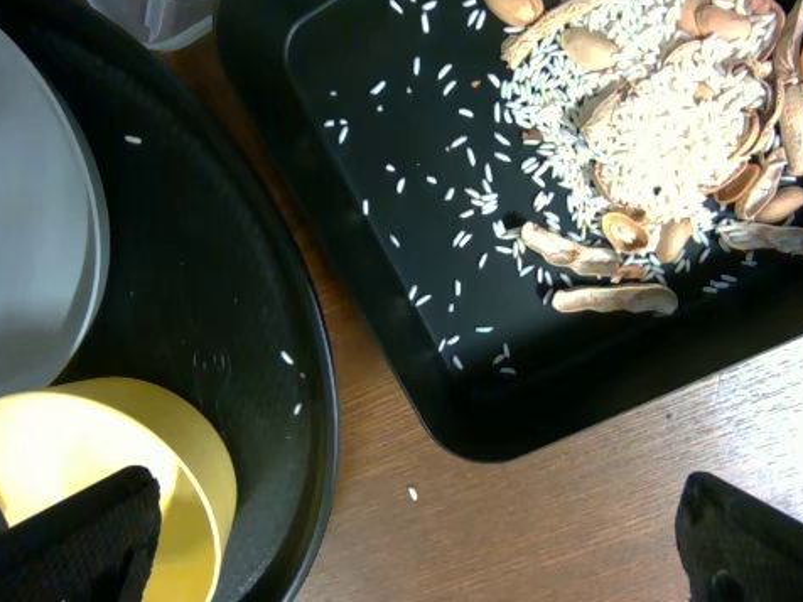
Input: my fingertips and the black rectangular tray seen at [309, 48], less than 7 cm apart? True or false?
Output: false
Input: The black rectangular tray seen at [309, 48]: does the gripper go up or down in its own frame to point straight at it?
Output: up
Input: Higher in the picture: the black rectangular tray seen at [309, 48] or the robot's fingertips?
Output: the black rectangular tray seen at [309, 48]
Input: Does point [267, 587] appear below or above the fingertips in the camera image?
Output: below
